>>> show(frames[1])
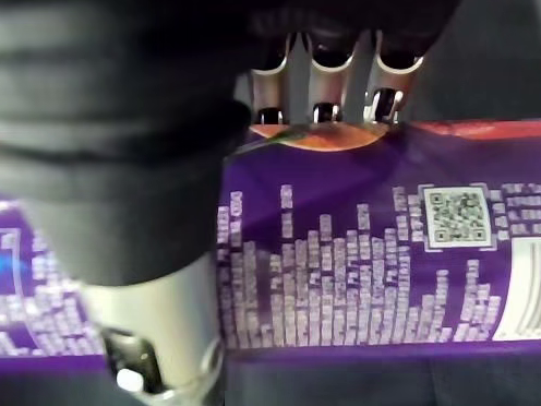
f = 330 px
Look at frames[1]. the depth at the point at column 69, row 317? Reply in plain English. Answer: I'd say 8.7 centimeters.
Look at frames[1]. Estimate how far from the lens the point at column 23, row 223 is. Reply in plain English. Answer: 8.4 centimeters or so.
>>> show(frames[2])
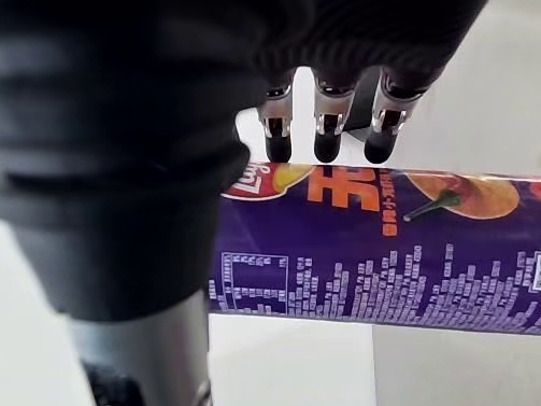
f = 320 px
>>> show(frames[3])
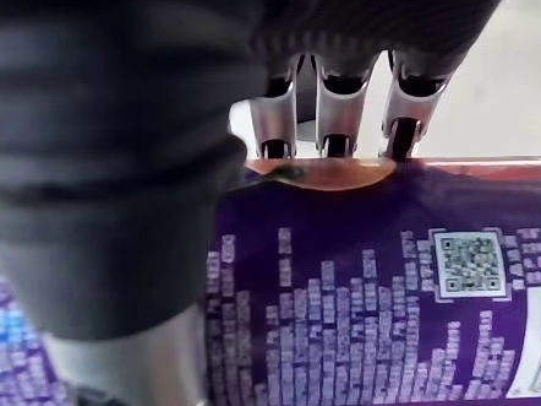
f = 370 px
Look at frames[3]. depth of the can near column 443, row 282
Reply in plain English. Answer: Its depth is about 8.7 centimeters.
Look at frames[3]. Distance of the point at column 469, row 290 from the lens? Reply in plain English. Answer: Looks like 8.7 centimeters.
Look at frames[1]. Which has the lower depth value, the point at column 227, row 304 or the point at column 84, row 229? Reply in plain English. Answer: The point at column 84, row 229 is nearer.
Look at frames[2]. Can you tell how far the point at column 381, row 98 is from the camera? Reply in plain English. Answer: 13.8 centimeters or so.
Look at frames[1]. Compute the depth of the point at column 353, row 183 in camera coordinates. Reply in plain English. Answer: I'd say 8.8 centimeters.
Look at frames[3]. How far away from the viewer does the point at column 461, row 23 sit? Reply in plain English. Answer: Depth: 6.9 centimeters.
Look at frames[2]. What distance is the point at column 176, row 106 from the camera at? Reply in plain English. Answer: 4.9 centimeters, roughly.
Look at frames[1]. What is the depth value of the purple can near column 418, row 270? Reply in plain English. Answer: The depth is 8.3 centimeters.
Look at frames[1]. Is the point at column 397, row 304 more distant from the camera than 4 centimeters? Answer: yes
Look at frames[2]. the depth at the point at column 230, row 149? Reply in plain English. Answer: 6.1 centimeters, roughly.
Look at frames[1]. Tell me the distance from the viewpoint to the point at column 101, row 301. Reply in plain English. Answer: Roughly 6.4 centimeters.
